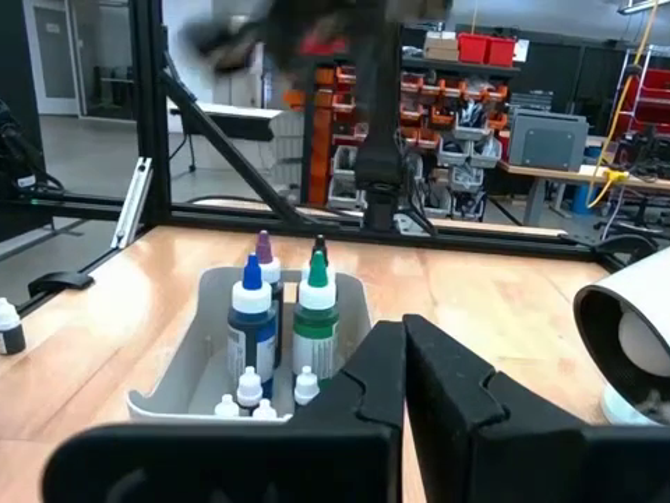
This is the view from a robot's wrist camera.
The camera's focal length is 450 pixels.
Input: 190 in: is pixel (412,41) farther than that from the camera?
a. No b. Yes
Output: a.
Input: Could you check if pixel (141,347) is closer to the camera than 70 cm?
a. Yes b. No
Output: a.
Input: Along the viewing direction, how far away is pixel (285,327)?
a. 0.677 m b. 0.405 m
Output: b.
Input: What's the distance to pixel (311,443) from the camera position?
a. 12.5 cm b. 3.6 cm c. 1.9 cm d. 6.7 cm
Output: b.
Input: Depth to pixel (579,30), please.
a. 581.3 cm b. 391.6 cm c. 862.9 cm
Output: b.
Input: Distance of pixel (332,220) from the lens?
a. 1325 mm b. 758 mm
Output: b.
